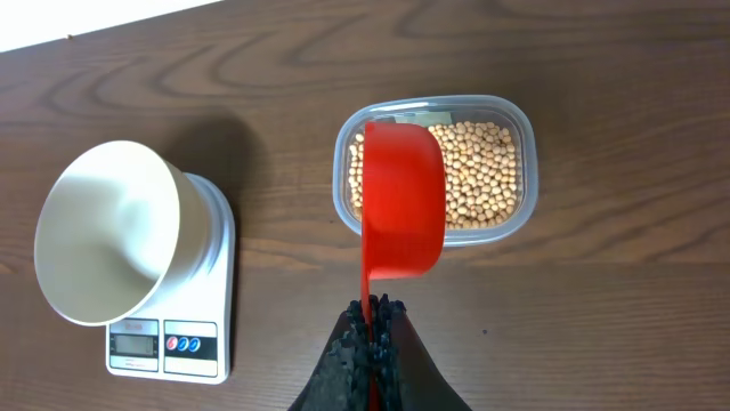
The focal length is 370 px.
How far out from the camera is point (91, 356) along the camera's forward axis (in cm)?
43.3

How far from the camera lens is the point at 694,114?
0.319m

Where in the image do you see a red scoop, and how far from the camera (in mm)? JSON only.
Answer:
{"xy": [402, 211], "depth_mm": 98}

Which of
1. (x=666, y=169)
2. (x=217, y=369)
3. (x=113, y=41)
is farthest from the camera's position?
(x=113, y=41)

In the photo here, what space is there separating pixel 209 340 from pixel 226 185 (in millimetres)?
169

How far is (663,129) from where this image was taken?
32.3 centimetres

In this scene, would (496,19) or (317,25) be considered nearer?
(496,19)

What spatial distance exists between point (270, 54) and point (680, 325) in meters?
0.485

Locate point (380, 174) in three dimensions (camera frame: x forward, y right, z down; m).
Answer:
(0.100, 0.005, -0.008)

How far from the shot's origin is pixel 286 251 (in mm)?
393

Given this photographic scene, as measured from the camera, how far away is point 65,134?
517 millimetres

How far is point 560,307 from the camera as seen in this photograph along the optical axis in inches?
12.42

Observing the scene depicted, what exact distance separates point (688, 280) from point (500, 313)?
149 millimetres

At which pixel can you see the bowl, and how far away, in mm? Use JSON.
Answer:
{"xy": [107, 228], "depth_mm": 401}

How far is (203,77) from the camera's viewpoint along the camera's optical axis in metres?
0.469

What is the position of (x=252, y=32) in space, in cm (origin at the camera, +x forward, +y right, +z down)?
(46.3, -13.7, -21.5)

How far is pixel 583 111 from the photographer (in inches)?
13.51

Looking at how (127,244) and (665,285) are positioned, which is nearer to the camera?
(665,285)

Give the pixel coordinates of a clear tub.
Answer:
(511, 114)

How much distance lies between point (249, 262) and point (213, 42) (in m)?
0.290
